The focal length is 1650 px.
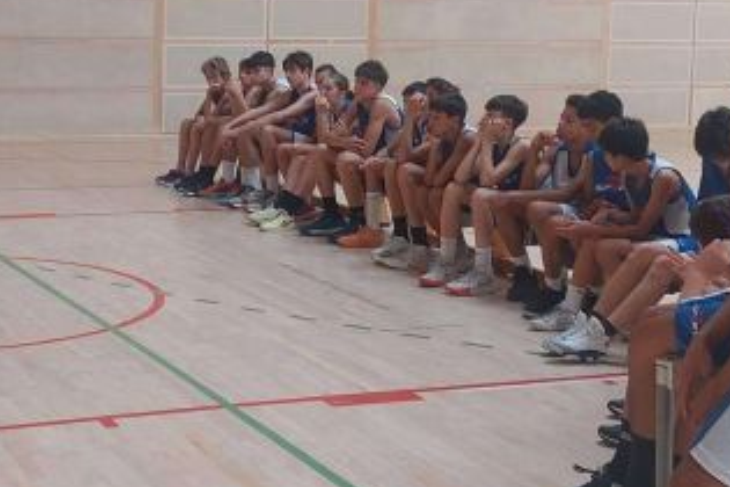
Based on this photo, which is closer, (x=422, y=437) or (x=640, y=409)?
(x=640, y=409)

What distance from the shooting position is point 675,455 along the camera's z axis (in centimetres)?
415

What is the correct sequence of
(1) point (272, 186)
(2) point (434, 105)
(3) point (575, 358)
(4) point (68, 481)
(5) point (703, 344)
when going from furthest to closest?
1. (1) point (272, 186)
2. (2) point (434, 105)
3. (3) point (575, 358)
4. (4) point (68, 481)
5. (5) point (703, 344)

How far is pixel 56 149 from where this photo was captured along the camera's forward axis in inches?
585

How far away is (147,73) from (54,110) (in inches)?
39.1

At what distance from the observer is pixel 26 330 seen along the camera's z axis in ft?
23.3

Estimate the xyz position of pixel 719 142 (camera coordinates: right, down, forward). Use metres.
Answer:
(1.33, -0.38, 6.35)

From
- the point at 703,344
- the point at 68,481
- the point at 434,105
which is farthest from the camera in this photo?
the point at 434,105

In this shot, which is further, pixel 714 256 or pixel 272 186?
pixel 272 186

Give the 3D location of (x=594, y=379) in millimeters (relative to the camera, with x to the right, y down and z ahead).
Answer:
(894, 531, 6541)

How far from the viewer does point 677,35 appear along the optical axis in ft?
60.9

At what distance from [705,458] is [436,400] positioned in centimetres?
272

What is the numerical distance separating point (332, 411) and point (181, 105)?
35.1 feet

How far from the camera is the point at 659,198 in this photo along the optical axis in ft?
22.7

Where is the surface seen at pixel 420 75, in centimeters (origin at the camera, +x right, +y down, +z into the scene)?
(58, -176, 1743)

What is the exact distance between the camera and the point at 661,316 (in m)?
4.26

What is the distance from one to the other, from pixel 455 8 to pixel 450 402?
38.6 feet

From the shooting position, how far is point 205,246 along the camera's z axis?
9.51 meters

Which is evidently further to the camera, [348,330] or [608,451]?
[348,330]

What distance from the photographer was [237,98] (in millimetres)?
11222

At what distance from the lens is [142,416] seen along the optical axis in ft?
18.9

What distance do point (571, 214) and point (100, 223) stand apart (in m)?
3.72

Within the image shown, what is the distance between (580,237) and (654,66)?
11.6 meters
